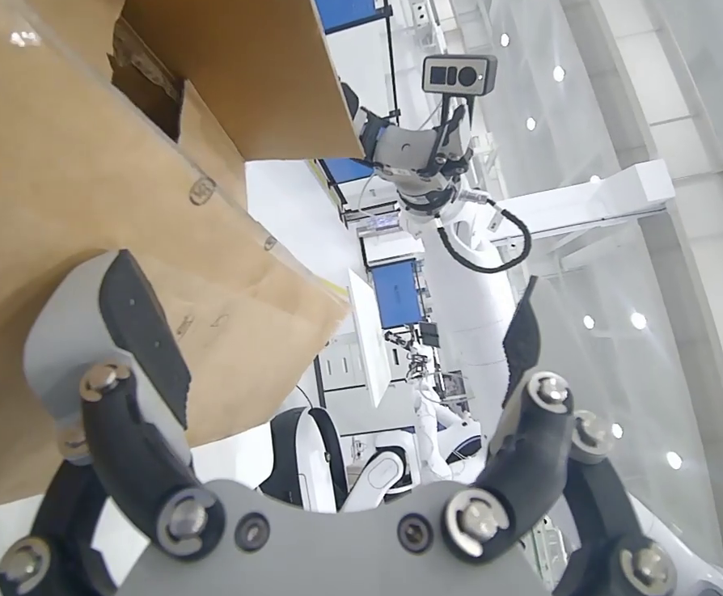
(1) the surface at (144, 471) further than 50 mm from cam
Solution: Yes.
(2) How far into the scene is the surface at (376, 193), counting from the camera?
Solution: 553.1 cm.
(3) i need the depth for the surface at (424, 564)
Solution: 5.9 cm.
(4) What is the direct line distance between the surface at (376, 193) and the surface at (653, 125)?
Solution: 347.0 cm.
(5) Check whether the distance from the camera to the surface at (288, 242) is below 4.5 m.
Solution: Yes.
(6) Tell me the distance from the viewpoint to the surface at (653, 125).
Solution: 450.7 cm.
